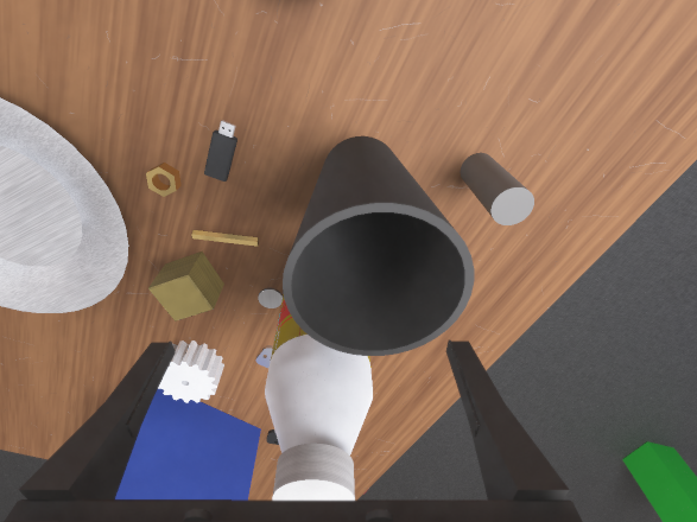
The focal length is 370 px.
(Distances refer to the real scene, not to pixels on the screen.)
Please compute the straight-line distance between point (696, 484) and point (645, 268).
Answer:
96.2 cm.
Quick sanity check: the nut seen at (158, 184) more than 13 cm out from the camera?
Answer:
Yes.
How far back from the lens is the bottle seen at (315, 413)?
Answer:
14.7 cm.
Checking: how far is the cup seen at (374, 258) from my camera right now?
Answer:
18.8 cm.
